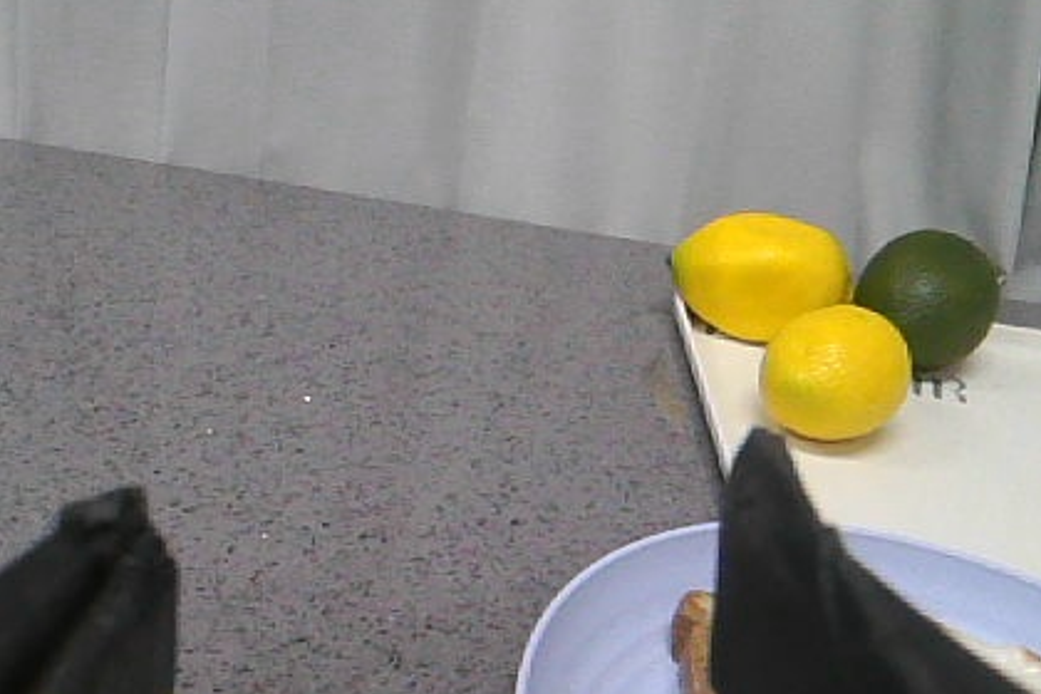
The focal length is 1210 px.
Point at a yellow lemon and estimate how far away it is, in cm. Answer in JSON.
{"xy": [754, 271], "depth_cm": 59.3}
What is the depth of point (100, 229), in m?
0.64
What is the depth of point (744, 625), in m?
0.11
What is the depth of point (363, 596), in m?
0.39
